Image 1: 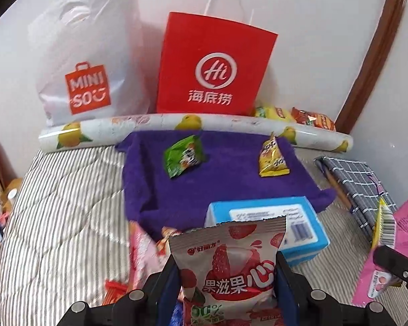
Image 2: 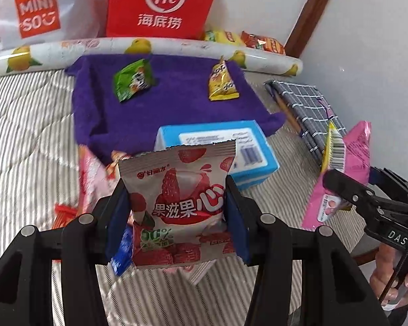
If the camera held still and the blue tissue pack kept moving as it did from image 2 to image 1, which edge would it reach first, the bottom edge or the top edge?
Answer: The bottom edge
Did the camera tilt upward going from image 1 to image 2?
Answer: No
